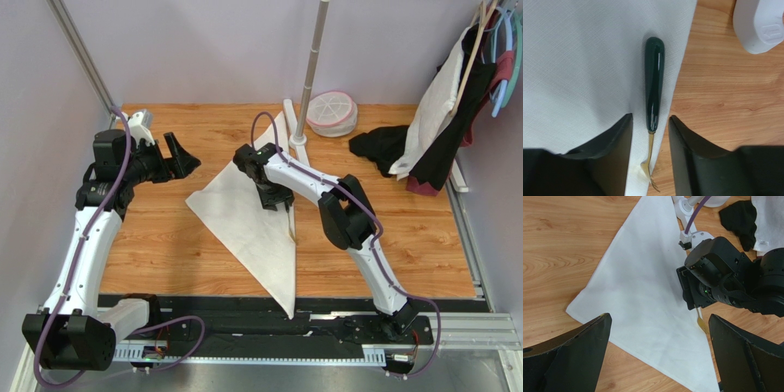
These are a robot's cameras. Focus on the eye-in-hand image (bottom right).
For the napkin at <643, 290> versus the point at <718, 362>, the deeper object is the napkin at <643, 290>.
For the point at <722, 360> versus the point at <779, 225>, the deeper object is the point at <779, 225>.
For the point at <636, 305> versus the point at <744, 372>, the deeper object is the point at <636, 305>.
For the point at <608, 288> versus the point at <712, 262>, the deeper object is the point at <608, 288>.
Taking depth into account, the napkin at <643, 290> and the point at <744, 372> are thirty-six centimetres apart.
